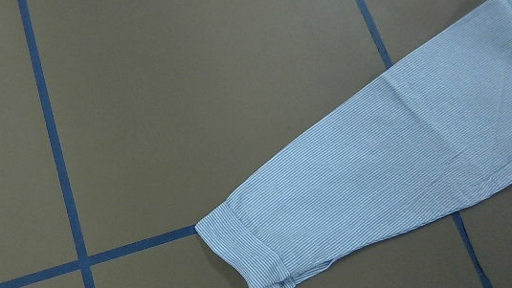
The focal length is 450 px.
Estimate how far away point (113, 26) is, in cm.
53.2
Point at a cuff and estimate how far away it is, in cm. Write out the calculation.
Pixel: (226, 234)
Edges: (234, 266), (260, 241)
Apparent span = √((260 - 234)² + (266 - 241)²) = 36 px
Physical span ≈ 3.9 cm
Depth = focal length · physical span / apparent span = 450 · 3.9 / 36 = 48.8 cm
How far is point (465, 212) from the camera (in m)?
0.491
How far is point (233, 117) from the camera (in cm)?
50.9
